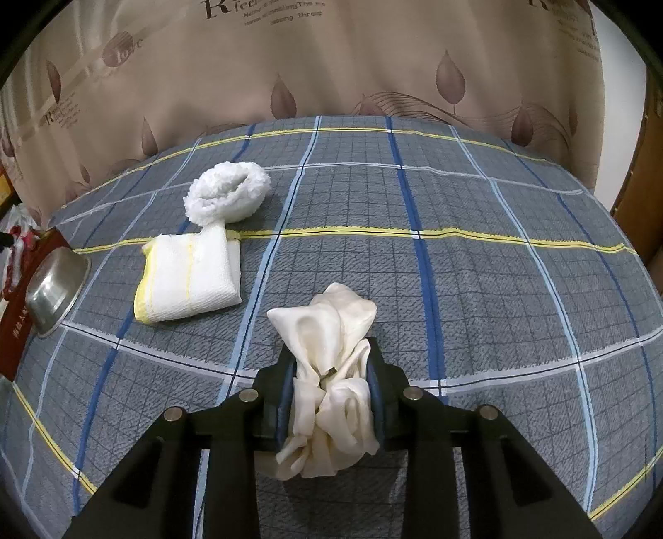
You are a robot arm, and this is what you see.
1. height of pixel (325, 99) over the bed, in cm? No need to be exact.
5
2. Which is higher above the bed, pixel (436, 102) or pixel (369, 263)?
pixel (436, 102)
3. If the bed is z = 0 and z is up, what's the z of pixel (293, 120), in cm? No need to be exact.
2
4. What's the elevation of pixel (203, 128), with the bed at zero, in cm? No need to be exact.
3
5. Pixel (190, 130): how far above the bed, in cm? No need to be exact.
4
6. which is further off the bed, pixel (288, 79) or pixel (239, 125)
pixel (288, 79)
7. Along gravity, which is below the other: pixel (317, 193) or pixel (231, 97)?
pixel (317, 193)
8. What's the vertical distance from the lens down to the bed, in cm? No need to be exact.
12
